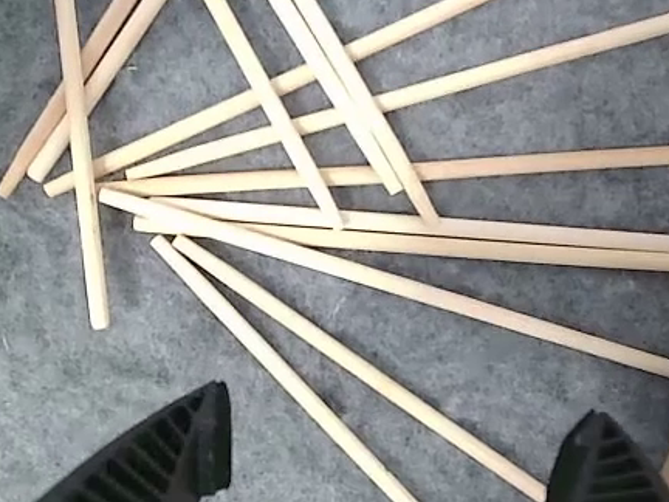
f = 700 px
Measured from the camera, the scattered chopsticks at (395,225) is 215 mm away.
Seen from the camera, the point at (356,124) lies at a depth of 212 mm.
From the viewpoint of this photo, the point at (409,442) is 218 mm away.
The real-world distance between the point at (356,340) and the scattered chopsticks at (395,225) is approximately 37 mm.
